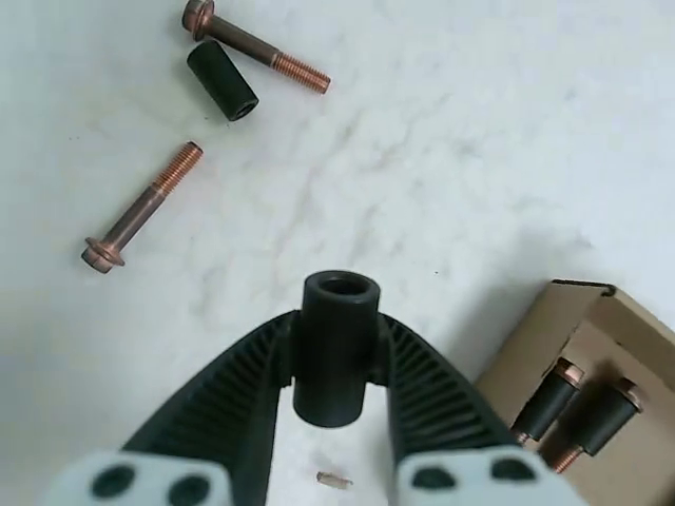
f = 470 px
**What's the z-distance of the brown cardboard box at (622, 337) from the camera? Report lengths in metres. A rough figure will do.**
about 0.25 m

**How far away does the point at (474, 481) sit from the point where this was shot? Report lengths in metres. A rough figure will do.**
about 0.07 m

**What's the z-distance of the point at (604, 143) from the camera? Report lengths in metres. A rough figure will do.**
about 0.27 m

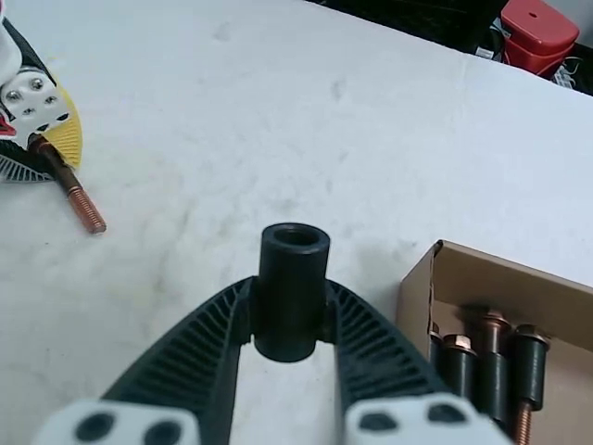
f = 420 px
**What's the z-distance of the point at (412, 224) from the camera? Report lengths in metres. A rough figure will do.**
about 0.29 m

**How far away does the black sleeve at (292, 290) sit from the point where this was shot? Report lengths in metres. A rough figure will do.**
about 0.12 m

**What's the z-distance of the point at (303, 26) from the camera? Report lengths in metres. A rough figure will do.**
about 0.40 m

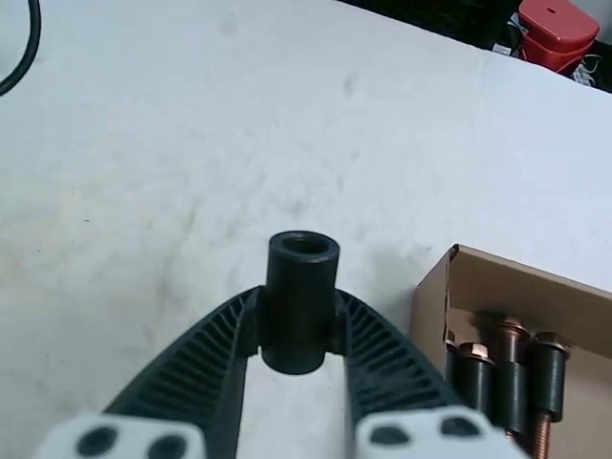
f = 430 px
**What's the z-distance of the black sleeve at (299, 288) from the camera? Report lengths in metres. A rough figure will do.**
about 0.12 m

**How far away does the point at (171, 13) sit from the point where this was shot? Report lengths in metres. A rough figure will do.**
about 0.36 m

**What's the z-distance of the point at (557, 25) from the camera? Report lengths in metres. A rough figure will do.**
about 1.20 m

